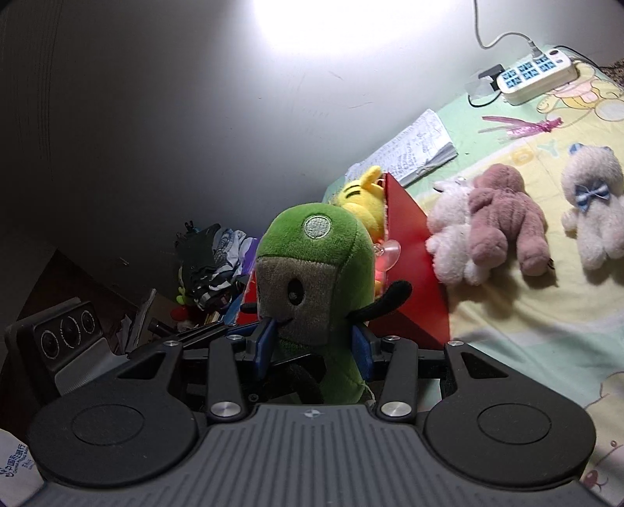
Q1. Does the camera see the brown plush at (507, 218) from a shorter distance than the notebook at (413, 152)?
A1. Yes.

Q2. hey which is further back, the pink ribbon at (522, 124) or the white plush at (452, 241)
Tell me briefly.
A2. The pink ribbon is the farther one.

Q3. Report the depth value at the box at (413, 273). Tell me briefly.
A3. Around 28.6 centimeters.

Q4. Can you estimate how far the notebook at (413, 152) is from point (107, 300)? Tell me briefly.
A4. Straight line: 283.4 centimeters.

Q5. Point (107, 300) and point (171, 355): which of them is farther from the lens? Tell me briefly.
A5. Point (107, 300), it's more distant.

